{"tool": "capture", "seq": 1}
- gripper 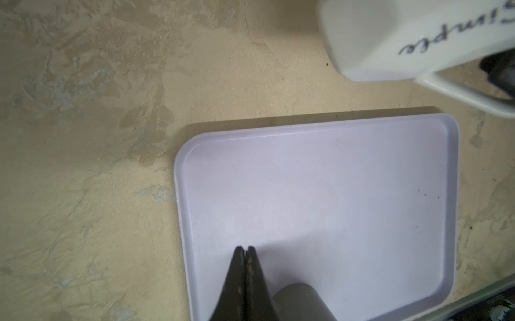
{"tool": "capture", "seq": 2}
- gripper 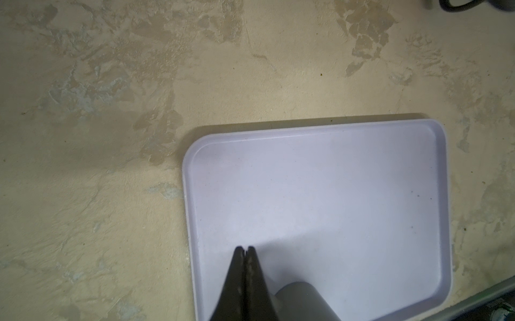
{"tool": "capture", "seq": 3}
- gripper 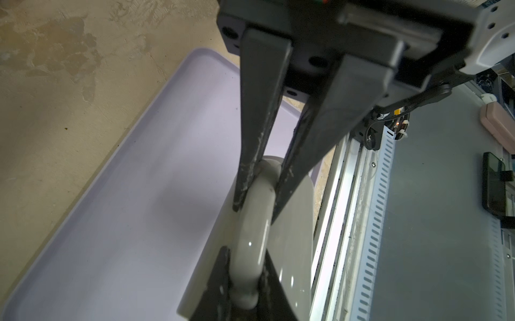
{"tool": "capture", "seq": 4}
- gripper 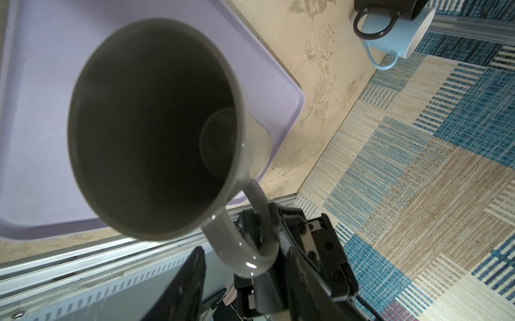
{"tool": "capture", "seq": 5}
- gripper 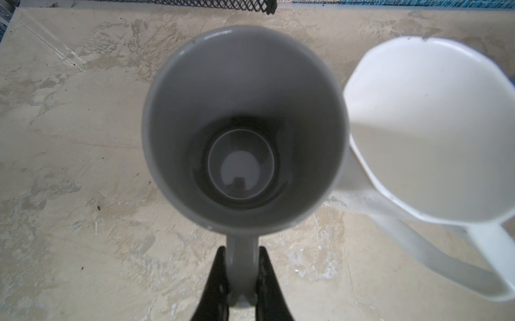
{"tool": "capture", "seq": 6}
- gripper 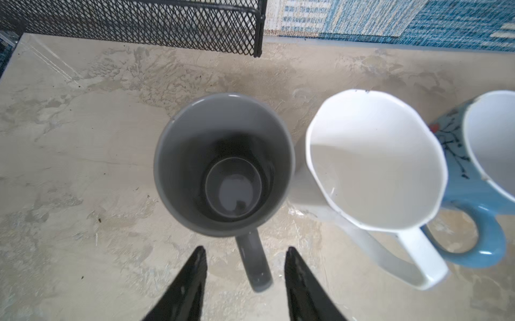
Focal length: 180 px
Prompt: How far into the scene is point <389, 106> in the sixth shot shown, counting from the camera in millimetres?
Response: 111

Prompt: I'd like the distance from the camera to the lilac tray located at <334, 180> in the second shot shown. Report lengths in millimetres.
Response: 236

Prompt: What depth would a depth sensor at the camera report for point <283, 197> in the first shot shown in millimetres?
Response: 206

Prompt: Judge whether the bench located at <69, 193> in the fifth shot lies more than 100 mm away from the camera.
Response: Yes.

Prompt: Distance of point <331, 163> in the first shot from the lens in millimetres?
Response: 218

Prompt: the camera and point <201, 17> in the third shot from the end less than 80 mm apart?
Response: No.

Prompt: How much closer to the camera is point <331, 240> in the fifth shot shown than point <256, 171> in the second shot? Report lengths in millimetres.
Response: 43

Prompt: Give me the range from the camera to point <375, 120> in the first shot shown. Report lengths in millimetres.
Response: 229

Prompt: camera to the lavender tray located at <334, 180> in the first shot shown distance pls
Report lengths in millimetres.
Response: 221

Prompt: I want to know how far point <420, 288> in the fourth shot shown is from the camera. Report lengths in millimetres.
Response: 562

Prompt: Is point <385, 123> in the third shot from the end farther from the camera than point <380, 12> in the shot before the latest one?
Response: Yes.

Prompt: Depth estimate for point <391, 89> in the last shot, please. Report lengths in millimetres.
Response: 250

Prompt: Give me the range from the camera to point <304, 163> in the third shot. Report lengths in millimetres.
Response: 83

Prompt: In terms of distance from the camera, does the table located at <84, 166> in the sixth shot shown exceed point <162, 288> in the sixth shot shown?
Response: Yes.

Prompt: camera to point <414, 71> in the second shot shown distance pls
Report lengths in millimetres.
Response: 272

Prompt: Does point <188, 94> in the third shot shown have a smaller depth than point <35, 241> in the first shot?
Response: No.

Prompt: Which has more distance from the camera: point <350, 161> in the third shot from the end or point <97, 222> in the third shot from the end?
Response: point <350, 161> in the third shot from the end

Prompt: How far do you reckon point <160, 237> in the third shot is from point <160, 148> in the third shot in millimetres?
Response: 105

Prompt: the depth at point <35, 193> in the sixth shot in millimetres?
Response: 197

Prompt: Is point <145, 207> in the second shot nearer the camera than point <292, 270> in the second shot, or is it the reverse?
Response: point <145, 207> in the second shot

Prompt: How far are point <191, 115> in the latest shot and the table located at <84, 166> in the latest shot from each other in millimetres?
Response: 185

